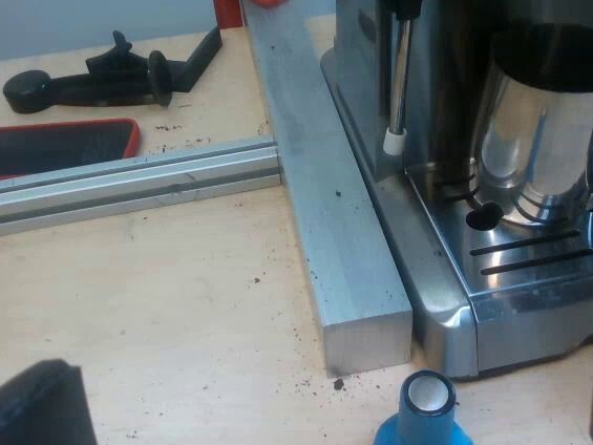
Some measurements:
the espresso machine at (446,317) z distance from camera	334 mm
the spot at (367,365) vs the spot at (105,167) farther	The spot at (105,167)
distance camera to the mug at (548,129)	328 mm
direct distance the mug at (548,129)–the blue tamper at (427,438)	167 mm
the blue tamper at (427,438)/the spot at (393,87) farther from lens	The spot at (393,87)
